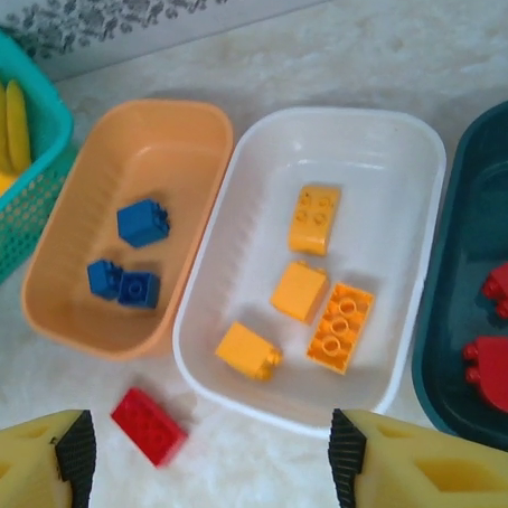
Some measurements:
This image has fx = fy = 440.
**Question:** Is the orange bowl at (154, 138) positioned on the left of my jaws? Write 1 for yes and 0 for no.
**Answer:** 1

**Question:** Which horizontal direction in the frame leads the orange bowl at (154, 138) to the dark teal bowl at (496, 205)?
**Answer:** right

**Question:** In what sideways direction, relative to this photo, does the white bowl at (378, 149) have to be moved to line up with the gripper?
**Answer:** left

